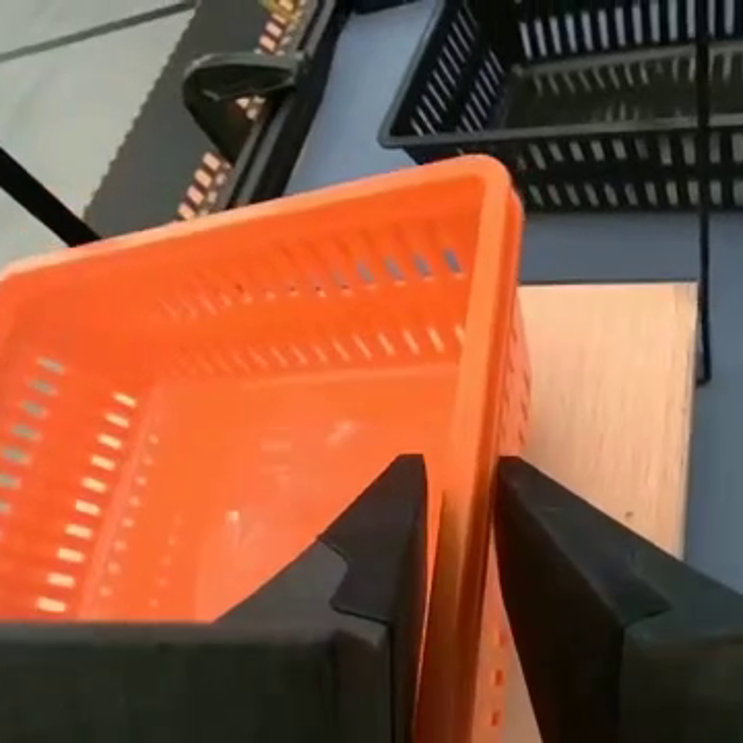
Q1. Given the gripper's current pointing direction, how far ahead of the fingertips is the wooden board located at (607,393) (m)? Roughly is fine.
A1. 0.06m

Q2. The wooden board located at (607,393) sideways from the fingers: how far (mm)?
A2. 44mm right

